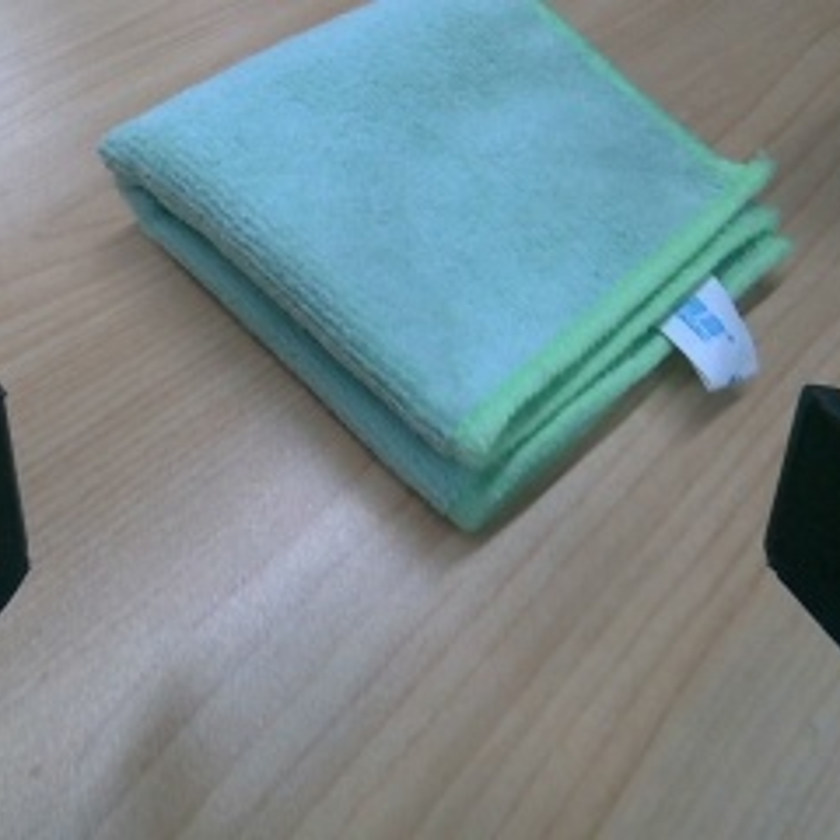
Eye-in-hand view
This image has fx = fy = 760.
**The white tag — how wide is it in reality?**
0.022m

